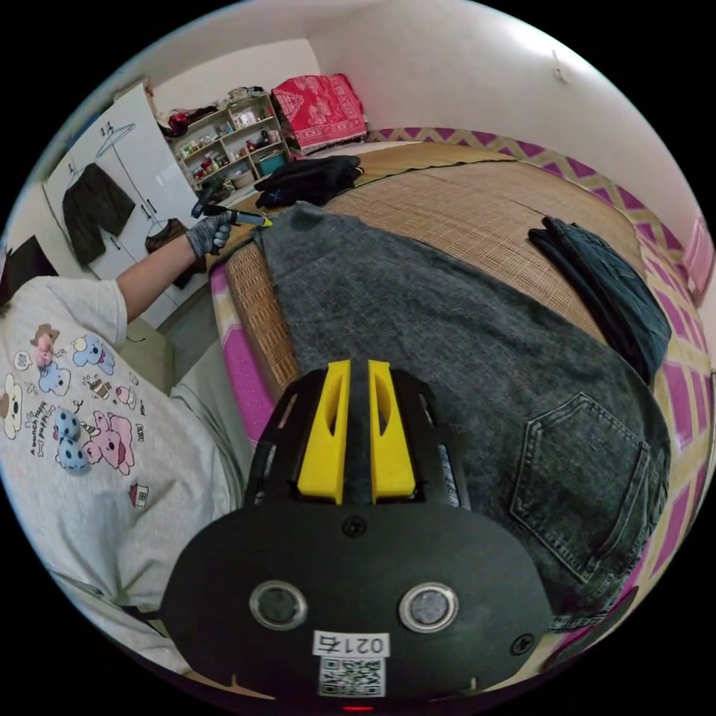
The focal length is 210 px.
Q: What is the distance between the camera and the surface at (483, 200), in m?
A: 0.459 m
Q: How far is the surface at (246, 341) located from the surface at (237, 395), in m?
A: 0.099 m
Q: is the surface at (237, 395) behind the surface at (246, 341) depth-wise
Return a boolean.
A: false
Q: Could you estimate how far the surface at (185, 421) is from the camera, in m?
A: 0.354 m
